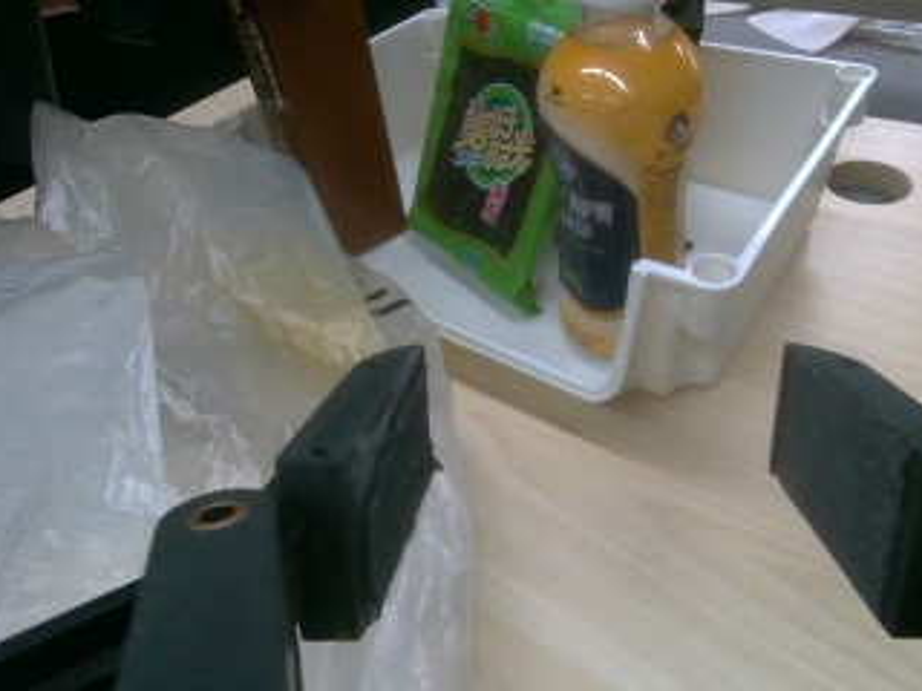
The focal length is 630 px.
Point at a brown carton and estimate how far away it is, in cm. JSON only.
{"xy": [318, 116], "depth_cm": 30.6}
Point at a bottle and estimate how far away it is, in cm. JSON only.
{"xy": [615, 159], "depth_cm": 21.5}
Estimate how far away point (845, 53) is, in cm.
198.2
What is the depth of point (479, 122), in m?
0.32
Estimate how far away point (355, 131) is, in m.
0.32
